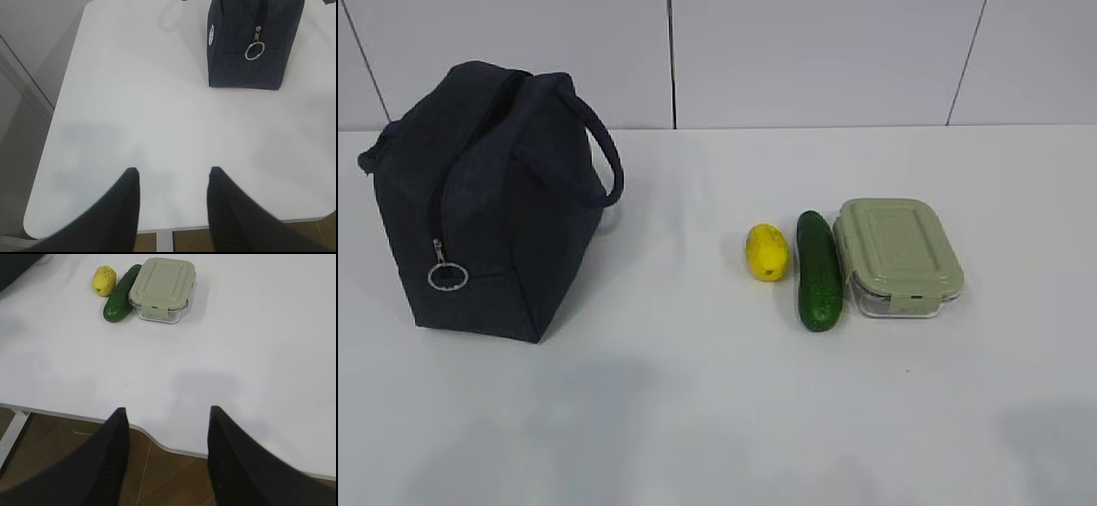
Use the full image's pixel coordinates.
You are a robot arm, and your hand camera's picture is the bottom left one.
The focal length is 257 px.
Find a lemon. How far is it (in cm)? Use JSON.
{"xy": [103, 280], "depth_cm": 49.8}
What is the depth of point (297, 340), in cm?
45.4
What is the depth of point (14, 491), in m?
0.061
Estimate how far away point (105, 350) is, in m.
0.445
